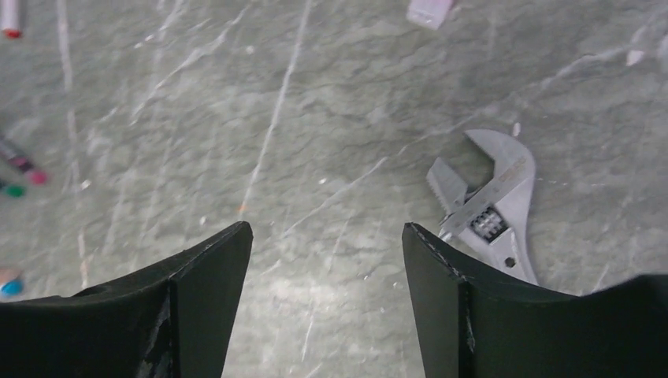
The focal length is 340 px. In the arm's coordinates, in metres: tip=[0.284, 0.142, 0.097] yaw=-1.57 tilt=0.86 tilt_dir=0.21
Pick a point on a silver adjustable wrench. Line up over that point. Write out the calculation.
Silver adjustable wrench: at (485, 210)
Spot straight below the gripper: (361, 209)
Gap right in the image ≈ 0.077 m
Gap up in the image ≈ 0.003 m
Image right, in the arm's axes = (cos(yaw), sin(yaw)) = (cos(-1.57), sin(-1.57)) = (0.001, -1.000)
Image up, in the arm's axes = (-sin(yaw), cos(yaw)) = (1.000, 0.001)
Move = gap right * image right + gap up * image up = 0.077 * (0.001, -1.000) + 0.003 * (1.000, 0.001) = (0.003, -0.077) m
Goal = tip + move = (0.284, 0.142) + (0.003, -0.077) = (0.287, 0.065) m
Distance to move = sqrt(0.003^2 + (-0.077)^2) = 0.077 m
Already lined up (within 0.02 m)? 0.077 >= 0.02, so no
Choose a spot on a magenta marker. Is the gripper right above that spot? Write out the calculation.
Magenta marker: at (17, 159)
Spot straight below the gripper: (361, 209)
Gap right in the image ≈ -0.291 m
Gap up in the image ≈ 0.037 m
Image right, in the arm's axes = (cos(yaw), sin(yaw)) = (cos(-1.57), sin(-1.57)) = (0.001, -1.000)
Image up, in the arm's axes = (-sin(yaw), cos(yaw)) = (1.000, 0.001)
Move = gap right * image right + gap up * image up = -0.291 * (0.001, -1.000) + 0.037 * (1.000, 0.001) = (0.037, 0.291) m
Goal = tip + move = (0.284, 0.142) + (0.037, 0.291) = (0.321, 0.433) m
Distance to move = sqrt(0.037^2 + 0.291^2) = 0.293 m
Lined up (within 0.02 m)? 0.293 >= 0.02, so no
